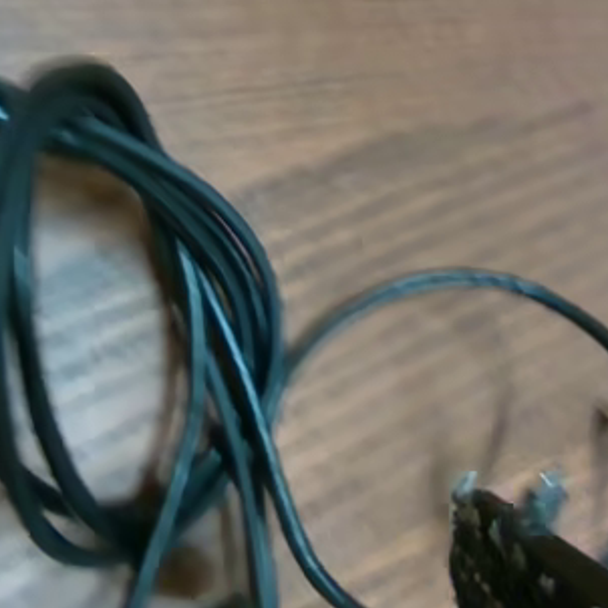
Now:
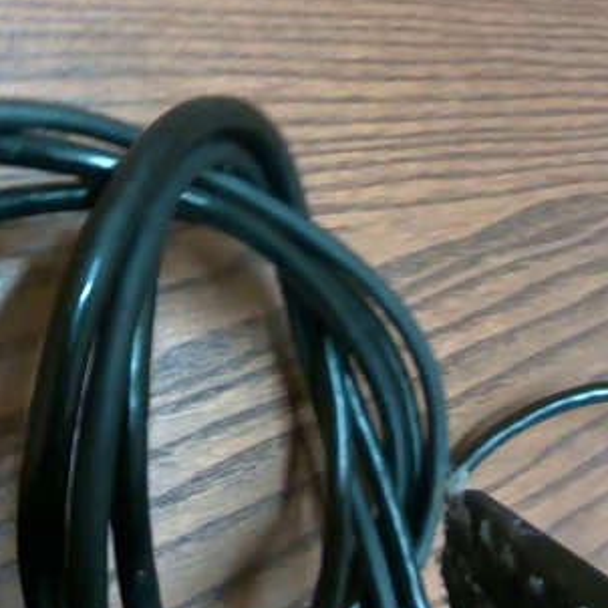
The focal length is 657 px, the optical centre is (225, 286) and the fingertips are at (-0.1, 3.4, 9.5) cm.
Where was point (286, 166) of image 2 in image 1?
[140, 112]
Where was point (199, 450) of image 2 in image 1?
[92, 331]
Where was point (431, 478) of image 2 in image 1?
[271, 347]
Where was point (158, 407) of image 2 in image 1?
[59, 300]
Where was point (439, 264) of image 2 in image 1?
[294, 185]
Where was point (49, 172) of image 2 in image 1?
out of view
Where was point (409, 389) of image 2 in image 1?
[253, 283]
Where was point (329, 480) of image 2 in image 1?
[189, 350]
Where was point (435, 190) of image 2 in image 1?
[292, 124]
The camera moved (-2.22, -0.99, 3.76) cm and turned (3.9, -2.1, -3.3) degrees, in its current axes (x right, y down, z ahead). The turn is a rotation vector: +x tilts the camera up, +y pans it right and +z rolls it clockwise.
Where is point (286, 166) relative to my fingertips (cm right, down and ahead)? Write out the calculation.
Same point in image 1: (140, 112)
Lens distortion: small
With the camera's turn undone = (140, 112) rotated by (-3.9, 2.1, 3.3) degrees = (174, 156)
Disparity in x = 174 - 286 = -112 px
Pixels from centre = 174 - 225 = -51 px
Depth = (focal length * move right - pixels from centre * move ahead) / disparity = (657 * (-2.22) - (-51) * 3.76) / (-112) = (-1458.54 - (-191.76)) / (-112) = -1266.78 / (-112) = 11.3 cm
Right of the camera = (x - centre x) * depth / focal length = (286 - 225) * 11.3 / 657 = 1.0 cm
Down from the camera = (y - centre y) * depth / focal length = (166 - 286) * 11.3 / 657 = -2.1 cm
Offset = (right, down, depth) - fingertips = (1.0, -2.1, 11.3) - (-0.1, 3.4, 9.5) = (1.1, -5.5, 1.8) cm
Would closing now pinch that exact spot? no
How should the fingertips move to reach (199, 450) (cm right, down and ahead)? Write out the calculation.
Same point in image 1: (92, 331)
Lens distortion: small
With the camera's turn undone = (92, 331) rotated by (-3.9, 2.1, 3.3) degrees = (112, 369)
Disparity in x = 112 - 199 = -87 px
Pixels from centre = 112 - 225 = -113 px
Depth = (focal length * move right - pixels from centre * move ahead) / disparity = (657 * (-2.22) - (-113) * 3.76) / (-87) = (-1458.54 - (-424.88)) / (-87) = -1033.66 / (-87) = 11.9 cm
Right of the camera = (x - centre x) * depth / focal length = (199 - 225) * 11.9 / 657 = -0.5 cm
Down from the camera = (y - centre y) * depth / focal length = (450 - 286) * 11.9 / 657 = 3.0 cm
Offset = (right, down, depth) - fingertips = (-0.5, 3.0, 11.9) - (-0.1, 3.4, 9.5) = (-0.4, -0.4, 2.4) cm
Would closing now pinch that exact spot? no
